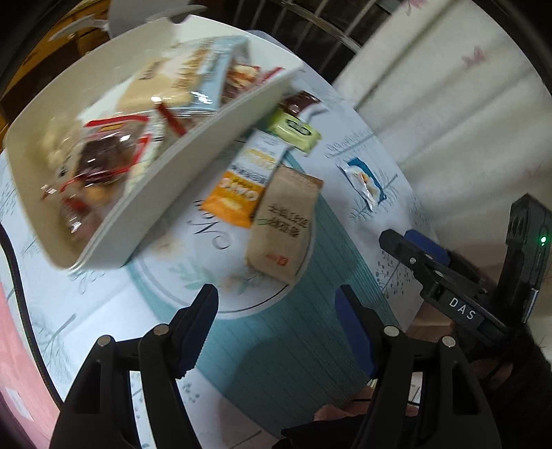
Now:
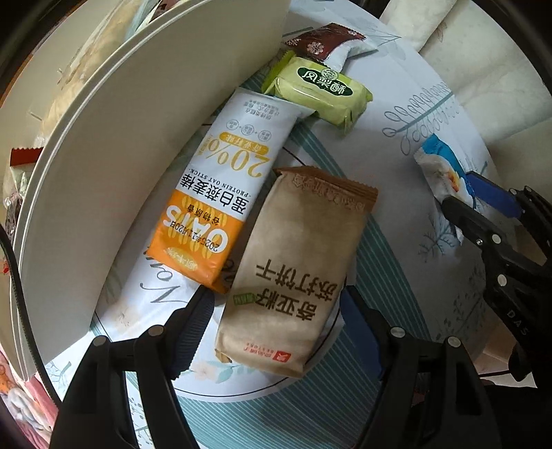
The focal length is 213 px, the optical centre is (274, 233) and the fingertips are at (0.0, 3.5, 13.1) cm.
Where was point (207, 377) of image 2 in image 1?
[231, 290]
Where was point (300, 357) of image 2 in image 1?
[292, 262]
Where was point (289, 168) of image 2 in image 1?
[282, 166]
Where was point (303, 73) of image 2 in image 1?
[288, 122]
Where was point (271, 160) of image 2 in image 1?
[275, 163]
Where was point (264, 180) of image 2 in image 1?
[272, 171]
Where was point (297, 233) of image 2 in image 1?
[285, 196]
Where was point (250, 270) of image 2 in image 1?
[265, 207]
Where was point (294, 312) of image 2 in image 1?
[288, 231]
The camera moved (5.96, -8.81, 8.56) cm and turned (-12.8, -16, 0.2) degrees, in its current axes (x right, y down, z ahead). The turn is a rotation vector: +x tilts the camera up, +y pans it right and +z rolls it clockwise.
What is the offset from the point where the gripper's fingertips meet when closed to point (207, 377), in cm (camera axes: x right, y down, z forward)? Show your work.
Same point in image 1: (231, 290)
Lens distortion: too large to triangulate
Estimated depth ≈ 11.5 cm
Right of the camera ≈ -4.5 cm
Down from the camera ≈ 9.8 cm
From the fingertips = (right, down, depth) - fingertips = (-4.5, 9.8, 11.5) - (0.0, 3.5, 13.1) = (-4.5, 6.3, -1.6) cm
Between the fingers? no
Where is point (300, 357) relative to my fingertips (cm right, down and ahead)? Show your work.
Same point in image 1: (292, 262)
Lens distortion: too large to triangulate
Estimated depth ≈ 11.1 cm
Right of the camera ≈ 1.5 cm
Down from the camera ≈ 7.5 cm
From the fingertips = (right, down, depth) - fingertips = (1.5, 7.5, 11.1) - (0.0, 3.5, 13.1) = (1.5, 4.0, -2.0) cm
Between the fingers? no
